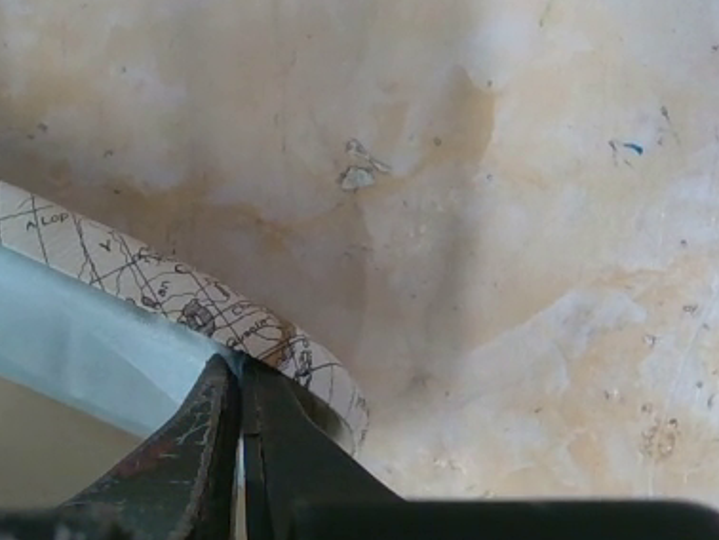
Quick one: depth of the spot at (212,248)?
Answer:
0.188 m
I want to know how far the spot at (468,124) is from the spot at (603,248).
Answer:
0.039 m
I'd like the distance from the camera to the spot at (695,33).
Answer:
0.156 m
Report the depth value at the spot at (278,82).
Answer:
0.178 m
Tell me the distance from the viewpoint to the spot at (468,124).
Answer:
0.169 m
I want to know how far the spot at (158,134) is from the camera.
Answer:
0.187 m
